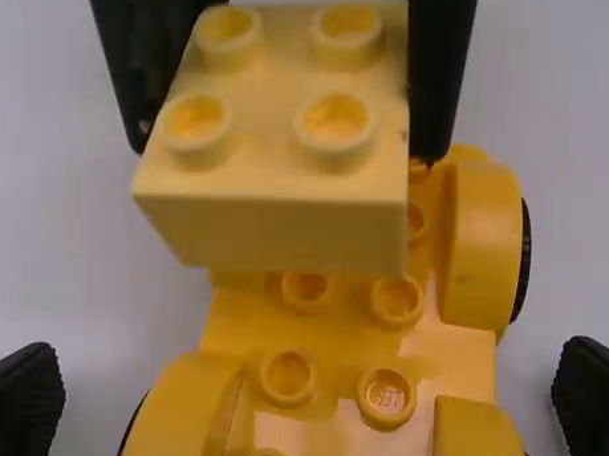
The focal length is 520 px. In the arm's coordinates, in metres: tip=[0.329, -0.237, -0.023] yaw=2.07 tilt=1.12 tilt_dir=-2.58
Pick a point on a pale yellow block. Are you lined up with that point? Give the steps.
Pale yellow block: at (270, 235)
Going straight down, the gripper lands at: (309, 369)
Offset right in the image ≈ 0.001 m
Offset up in the image ≈ 0.003 m
Image right, in the arm's axes = (cos(yaw), sin(yaw)) = (cos(2.07), sin(2.07)) = (-0.479, 0.878)
Image up, in the arm's axes = (-sin(yaw), cos(yaw)) = (-0.878, -0.479)
Move = offset right × image right + offset up × image up = 0.001 × (-0.479, 0.878) + 0.003 × (-0.878, -0.479) = (-0.003, -0.001) m
Goal = tip + move = (0.329, -0.237) + (-0.003, -0.001) = (0.326, -0.238) m
Length of the move = √((-0.003)² + (-0.001)²) = 0.003 m
Lined up (within 0.02 m)? 0.003 < 0.02, so yes
